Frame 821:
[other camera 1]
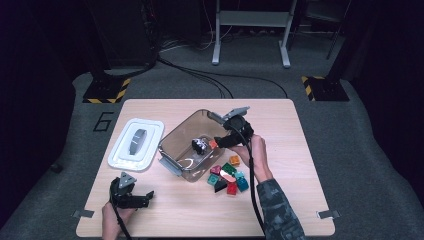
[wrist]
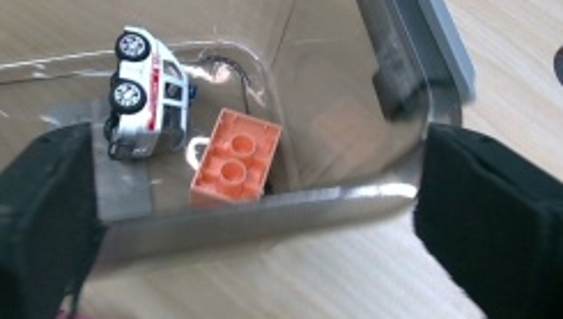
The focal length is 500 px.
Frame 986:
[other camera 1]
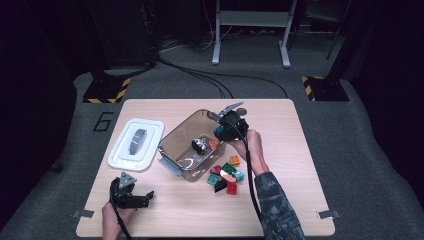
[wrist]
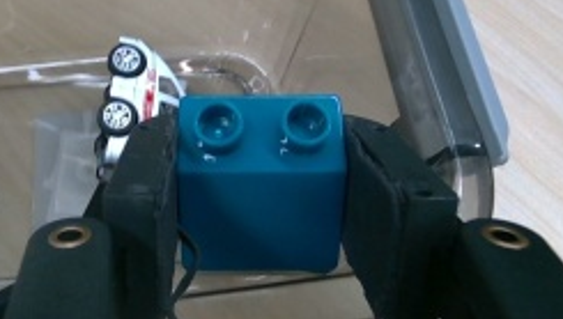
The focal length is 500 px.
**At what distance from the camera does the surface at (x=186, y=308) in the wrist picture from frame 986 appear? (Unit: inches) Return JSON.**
{"result_in": 8.9}

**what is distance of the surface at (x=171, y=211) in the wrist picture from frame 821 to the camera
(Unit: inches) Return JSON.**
{"result_in": 4.8}

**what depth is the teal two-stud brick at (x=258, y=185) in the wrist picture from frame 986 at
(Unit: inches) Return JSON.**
{"result_in": 3.6}

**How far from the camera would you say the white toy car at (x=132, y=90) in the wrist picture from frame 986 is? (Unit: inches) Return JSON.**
{"result_in": 8.2}

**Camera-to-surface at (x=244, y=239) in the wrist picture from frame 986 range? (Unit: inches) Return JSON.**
{"result_in": 3.8}

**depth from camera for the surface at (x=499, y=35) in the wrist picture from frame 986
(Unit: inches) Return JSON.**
{"result_in": 12.2}

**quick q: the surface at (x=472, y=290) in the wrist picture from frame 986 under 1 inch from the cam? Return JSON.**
{"result": false}

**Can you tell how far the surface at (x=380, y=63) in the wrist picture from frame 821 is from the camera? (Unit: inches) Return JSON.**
{"result_in": 6.8}

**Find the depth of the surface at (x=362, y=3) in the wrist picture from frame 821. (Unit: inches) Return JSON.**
{"result_in": 7.1}

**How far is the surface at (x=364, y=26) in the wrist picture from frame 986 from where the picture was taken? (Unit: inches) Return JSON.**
{"result_in": 6.8}

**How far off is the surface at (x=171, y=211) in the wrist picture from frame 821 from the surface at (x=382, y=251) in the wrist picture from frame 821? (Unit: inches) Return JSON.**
{"result_in": 6.5}

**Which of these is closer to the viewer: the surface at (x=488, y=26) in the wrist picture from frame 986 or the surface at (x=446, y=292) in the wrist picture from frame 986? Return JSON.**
{"result": "surface at (x=446, y=292) in the wrist picture from frame 986"}

